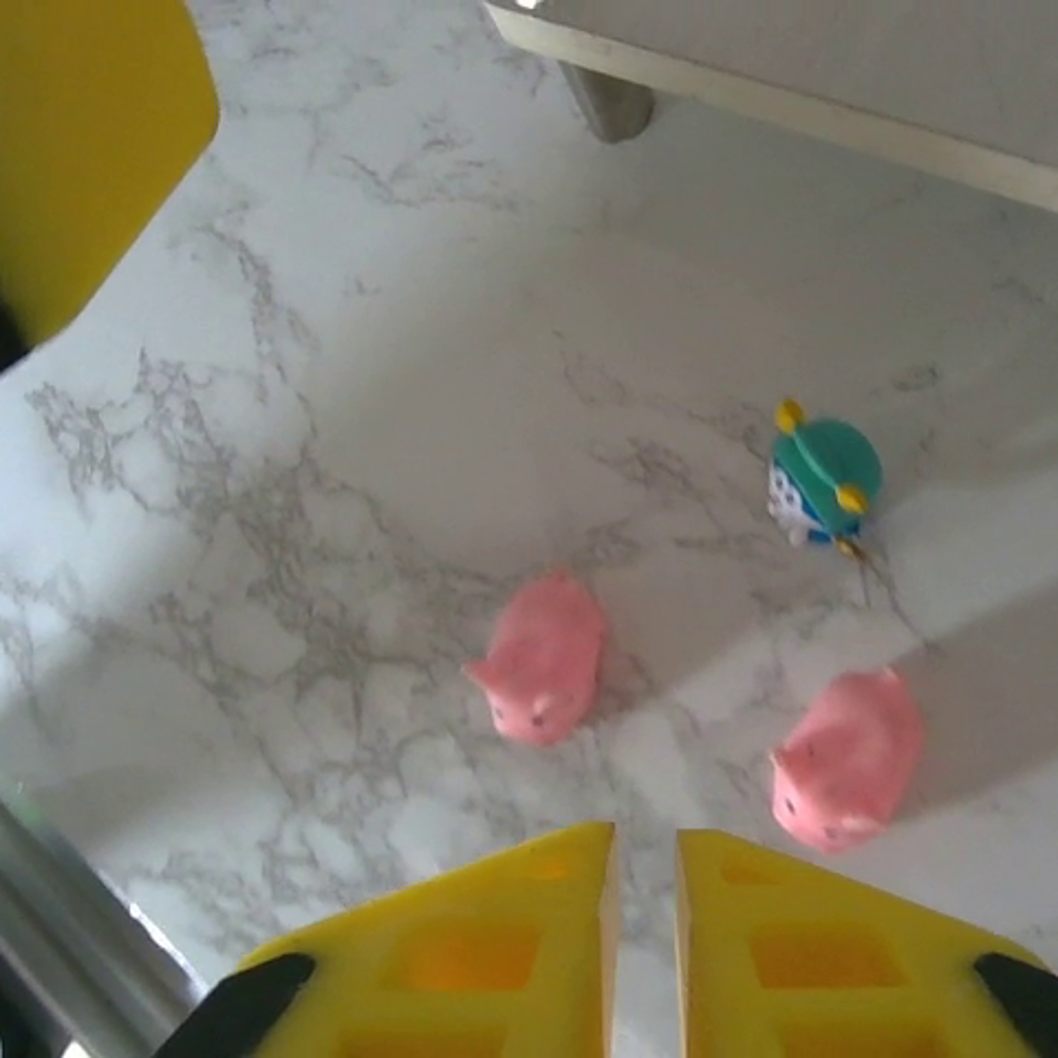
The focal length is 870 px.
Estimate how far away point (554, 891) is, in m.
0.07
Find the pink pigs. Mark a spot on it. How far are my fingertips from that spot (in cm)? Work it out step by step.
Where the fingertips would meet: at (646, 871), depth ~ 9.3 cm
Pink pigs: at (538, 657), depth ~ 23.7 cm
Forward = object depth - fingertip depth = 23.7 - 9.3 = 14.4 cm
Right of the fingertips ~ -2.8 cm
Down from the fingertips ~ -0.3 cm
Distance = sqrt(forward**2 + right**2 + down**2) = sqrt(14.4**2 + (-2.8)**2 + (-0.3)**2) = 14.7 cm
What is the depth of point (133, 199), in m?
0.09
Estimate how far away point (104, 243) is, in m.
0.09
